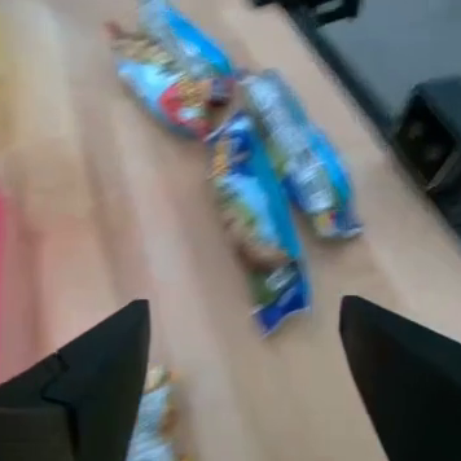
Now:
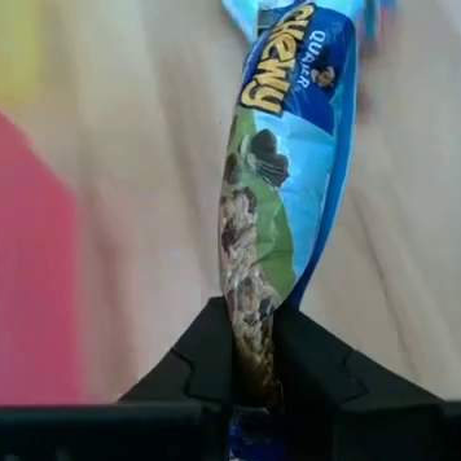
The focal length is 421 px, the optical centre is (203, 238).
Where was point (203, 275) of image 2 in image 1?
[103, 250]
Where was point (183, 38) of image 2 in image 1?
[99, 104]
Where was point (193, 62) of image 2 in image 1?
[105, 118]
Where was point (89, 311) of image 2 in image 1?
[8, 281]
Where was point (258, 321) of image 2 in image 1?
moved
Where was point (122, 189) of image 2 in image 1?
[44, 197]
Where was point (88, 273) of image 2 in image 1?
[10, 255]
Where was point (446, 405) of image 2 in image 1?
on the gripper
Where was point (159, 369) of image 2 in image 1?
on the gripper
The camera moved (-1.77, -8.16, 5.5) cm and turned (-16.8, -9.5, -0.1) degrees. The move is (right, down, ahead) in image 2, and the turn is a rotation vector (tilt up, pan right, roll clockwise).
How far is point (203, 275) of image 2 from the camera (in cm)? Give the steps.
Same point in image 1: (103, 250)
Lens distortion: small
Without the rotation = (103, 250) rotated by (16.8, 9.5, 0.1) degrees = (173, 125)
Shift in y = 125 − 275 = -150 px
Pixels from centre = 125 − 238 = -113 px
Depth = (focal length × move down − pixels from centre × move ahead) ÷ shift = (421 × (-8.16) − (-113) × 5.5) ÷ (-150) = (-3435.36 − (-621.5)) ÷ (-150) = -2813.86 ÷ (-150) = 18.8 cm
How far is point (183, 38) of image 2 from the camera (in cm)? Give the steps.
Same point in image 1: (99, 104)
Lens distortion: small
Without the rotation = (99, 104) rotated by (16.8, 9.5, 0.1) degrees = (162, -44)
Shift in y = -44 − 38 = -82 px
Pixels from centre = -44 − 238 = -282 px
Depth = (focal length × move down − pixels from centre × move ahead) ÷ shift = (421 × (-8.16) − (-282) × 5.5) ÷ (-82) = (-3435.36 − (-1551)) ÷ (-82) = -1884.36 ÷ (-82) = 23.0 cm
